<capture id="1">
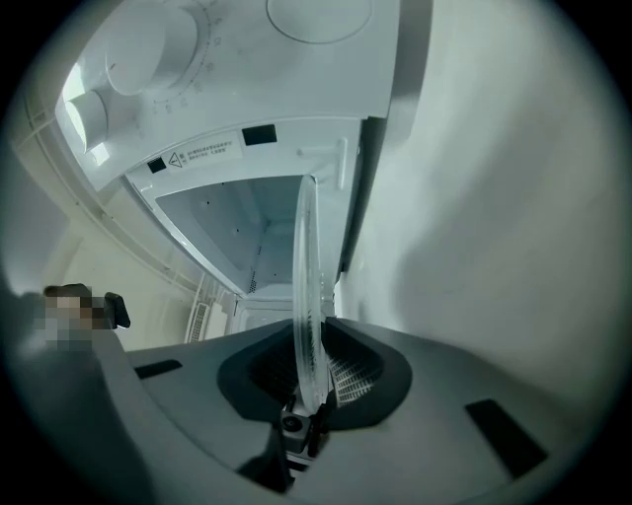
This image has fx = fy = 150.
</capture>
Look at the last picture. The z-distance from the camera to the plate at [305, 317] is 9.4 centimetres.
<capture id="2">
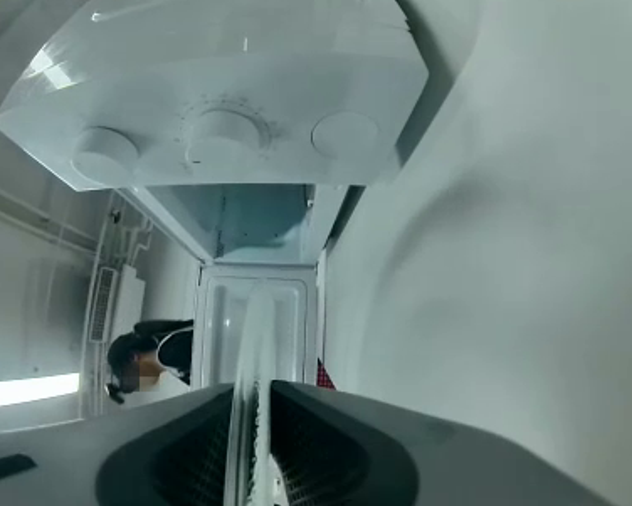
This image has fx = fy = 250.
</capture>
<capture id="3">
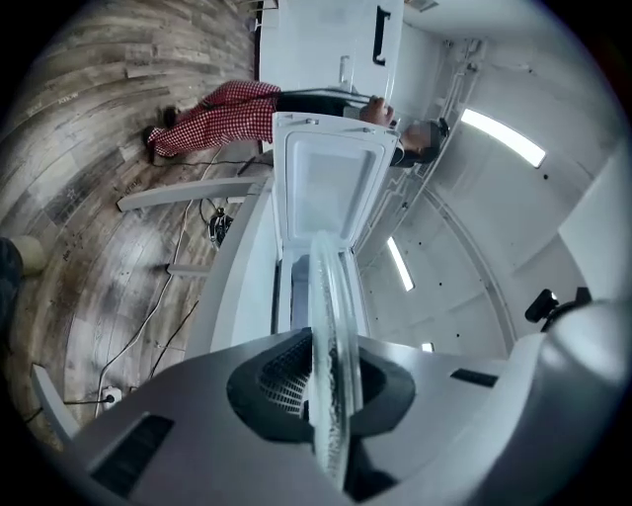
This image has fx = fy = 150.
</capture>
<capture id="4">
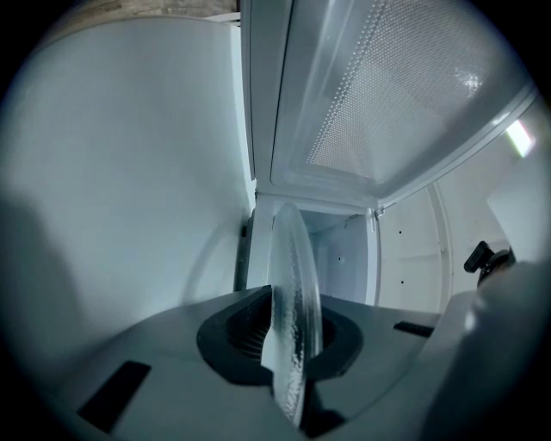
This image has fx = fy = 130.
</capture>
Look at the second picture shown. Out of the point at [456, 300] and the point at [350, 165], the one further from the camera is the point at [350, 165].
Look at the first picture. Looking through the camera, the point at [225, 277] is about 26.1 centimetres away.
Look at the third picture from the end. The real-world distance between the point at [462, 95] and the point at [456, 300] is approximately 10.1 centimetres.
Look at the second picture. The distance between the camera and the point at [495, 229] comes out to 10.3 centimetres.
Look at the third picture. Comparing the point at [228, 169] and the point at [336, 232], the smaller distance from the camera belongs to the point at [336, 232].
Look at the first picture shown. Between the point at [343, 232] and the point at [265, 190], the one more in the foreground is the point at [343, 232].
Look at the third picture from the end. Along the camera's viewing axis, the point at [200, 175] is 15.5 centimetres out.
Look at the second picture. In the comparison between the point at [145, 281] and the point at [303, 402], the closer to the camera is the point at [303, 402].
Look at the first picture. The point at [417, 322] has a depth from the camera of 7.4 centimetres.
